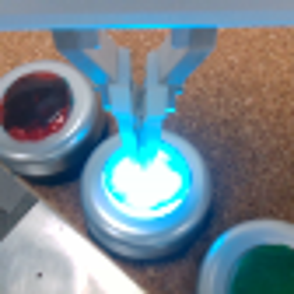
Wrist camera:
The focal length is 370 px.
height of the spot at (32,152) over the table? It's 3.6 centimeters up.
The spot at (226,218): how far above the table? It's 0.0 centimeters up.
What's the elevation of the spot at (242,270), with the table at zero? Its height is 3.7 centimeters.
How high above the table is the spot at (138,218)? Its height is 4.0 centimeters.
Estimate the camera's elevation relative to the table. The camera is at 20.6 centimeters.
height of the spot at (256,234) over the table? It's 3.6 centimeters up.
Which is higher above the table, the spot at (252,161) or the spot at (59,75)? It's the spot at (59,75).
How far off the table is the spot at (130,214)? It's 4.0 centimeters up.
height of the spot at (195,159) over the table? Its height is 3.6 centimeters.
